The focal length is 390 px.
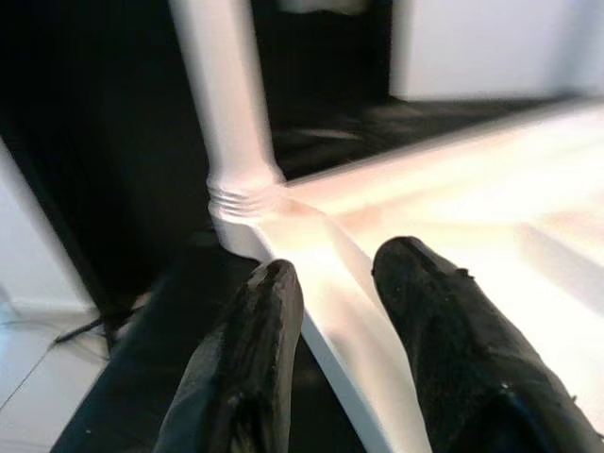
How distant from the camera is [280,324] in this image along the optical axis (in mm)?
74

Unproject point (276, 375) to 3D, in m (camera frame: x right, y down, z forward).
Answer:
(-0.005, 0.025, 0.064)

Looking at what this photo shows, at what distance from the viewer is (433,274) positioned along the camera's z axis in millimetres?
77

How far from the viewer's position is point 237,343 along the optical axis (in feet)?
0.215

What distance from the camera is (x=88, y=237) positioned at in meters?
0.825

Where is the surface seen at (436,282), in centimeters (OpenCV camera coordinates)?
(2.6, 1.1, 7.5)

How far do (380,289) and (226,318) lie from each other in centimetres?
4.2

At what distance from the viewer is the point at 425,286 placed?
0.077m

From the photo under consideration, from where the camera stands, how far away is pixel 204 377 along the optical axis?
0.200 ft

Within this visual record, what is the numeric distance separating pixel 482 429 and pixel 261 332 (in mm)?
38

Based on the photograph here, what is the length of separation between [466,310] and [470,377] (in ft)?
0.038

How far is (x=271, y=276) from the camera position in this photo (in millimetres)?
88

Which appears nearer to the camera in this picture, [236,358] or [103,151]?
[236,358]

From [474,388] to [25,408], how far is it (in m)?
1.080

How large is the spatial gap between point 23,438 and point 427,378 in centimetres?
104.2

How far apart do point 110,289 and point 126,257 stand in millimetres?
79

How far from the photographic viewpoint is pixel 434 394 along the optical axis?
0.224 ft

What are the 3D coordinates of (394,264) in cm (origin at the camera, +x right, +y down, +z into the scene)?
(2.1, 1.0, 9.2)

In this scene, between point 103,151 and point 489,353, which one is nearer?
point 489,353

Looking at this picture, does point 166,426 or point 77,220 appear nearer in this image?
point 166,426

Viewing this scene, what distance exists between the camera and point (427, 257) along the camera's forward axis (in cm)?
8.4
